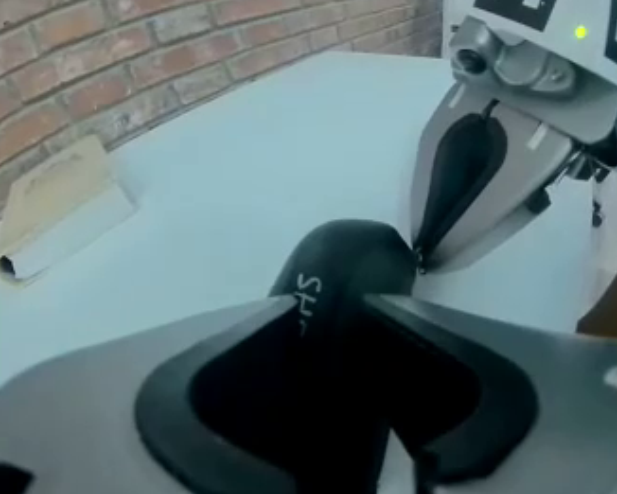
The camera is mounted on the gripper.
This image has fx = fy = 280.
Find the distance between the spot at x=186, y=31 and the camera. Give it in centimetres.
39.6 cm
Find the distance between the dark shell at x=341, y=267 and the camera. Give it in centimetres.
14.4 cm
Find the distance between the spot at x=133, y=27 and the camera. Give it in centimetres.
33.6 cm
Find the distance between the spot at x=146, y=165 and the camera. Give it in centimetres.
35.9 cm
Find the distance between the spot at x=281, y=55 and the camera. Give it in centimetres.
55.4 cm
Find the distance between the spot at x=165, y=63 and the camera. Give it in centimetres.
40.6 cm
